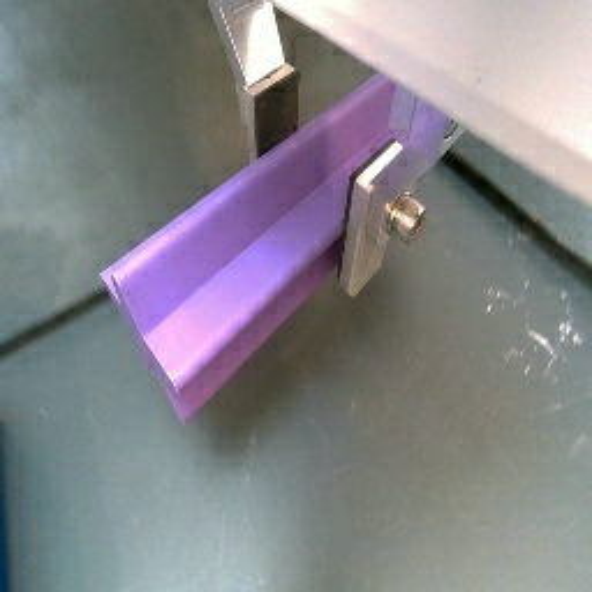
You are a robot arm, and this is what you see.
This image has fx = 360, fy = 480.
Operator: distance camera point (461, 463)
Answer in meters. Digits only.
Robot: 0.143
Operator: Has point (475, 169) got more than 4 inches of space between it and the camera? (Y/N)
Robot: Y
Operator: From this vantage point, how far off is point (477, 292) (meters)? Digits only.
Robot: 0.184
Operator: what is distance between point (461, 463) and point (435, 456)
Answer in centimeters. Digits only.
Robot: 1.0
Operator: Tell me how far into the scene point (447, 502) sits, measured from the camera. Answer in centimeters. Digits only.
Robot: 13.6
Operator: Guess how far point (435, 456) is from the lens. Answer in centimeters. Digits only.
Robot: 14.4
